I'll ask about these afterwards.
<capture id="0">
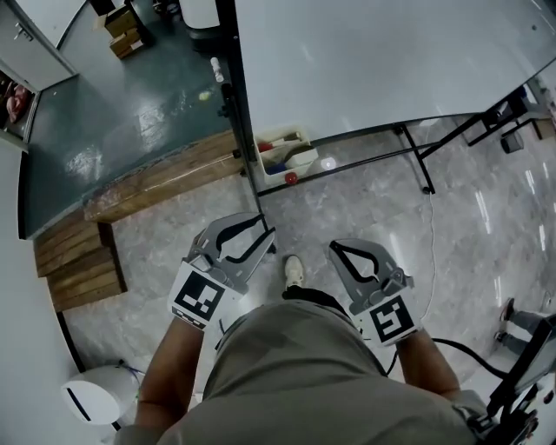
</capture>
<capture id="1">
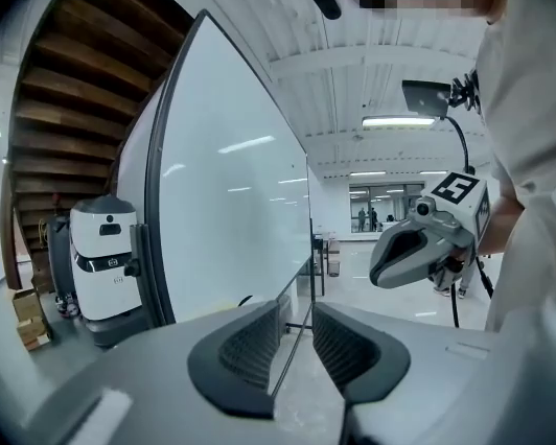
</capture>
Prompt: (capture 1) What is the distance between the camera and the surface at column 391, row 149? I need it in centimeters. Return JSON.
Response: {"result_cm": 323}

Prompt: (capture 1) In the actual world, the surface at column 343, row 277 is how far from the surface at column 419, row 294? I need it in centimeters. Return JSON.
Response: {"result_cm": 133}

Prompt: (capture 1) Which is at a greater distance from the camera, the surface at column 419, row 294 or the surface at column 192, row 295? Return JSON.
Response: {"result": "surface at column 419, row 294"}

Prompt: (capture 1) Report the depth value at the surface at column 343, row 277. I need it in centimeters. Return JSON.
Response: {"result_cm": 268}

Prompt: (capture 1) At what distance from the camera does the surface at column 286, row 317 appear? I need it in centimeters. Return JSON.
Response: {"result_cm": 148}

